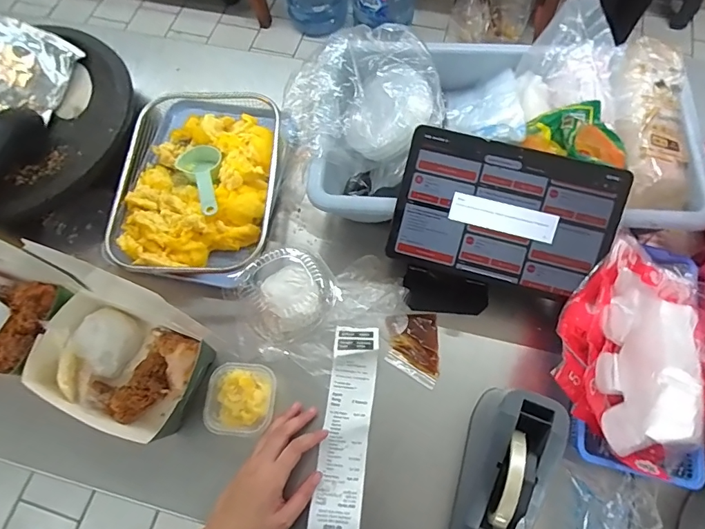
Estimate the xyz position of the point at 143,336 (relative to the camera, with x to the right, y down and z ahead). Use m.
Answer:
(-0.282, 0.097, 0.599)

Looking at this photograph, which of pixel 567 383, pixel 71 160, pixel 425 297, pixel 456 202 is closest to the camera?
pixel 567 383

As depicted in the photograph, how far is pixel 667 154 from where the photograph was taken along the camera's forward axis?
527 millimetres

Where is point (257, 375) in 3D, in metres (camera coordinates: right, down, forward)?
(-0.116, 0.136, 0.542)

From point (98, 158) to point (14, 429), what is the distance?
58.6 centimetres

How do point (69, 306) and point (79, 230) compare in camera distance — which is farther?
point (79, 230)

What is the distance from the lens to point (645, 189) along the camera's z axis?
520mm

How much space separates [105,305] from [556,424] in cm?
56.6

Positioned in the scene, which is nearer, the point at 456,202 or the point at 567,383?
the point at 567,383

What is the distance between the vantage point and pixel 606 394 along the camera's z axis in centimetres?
47.5

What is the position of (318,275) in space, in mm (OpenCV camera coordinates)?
(-41, 13, 536)

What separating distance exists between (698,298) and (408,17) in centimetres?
164.7

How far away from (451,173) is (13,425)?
3.034 feet

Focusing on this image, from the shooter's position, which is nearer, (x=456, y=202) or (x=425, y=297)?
(x=456, y=202)

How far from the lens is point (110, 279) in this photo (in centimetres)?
58.8

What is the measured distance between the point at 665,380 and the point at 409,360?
0.286 m

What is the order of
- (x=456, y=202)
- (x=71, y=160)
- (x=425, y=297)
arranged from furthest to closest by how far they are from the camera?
(x=71, y=160) → (x=425, y=297) → (x=456, y=202)

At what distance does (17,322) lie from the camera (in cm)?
57.4

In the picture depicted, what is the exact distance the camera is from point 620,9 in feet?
4.282

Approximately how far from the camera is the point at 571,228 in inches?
19.76

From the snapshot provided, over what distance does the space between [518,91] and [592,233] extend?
22.6cm

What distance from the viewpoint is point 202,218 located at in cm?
59.8

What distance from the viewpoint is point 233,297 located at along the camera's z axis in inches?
23.24
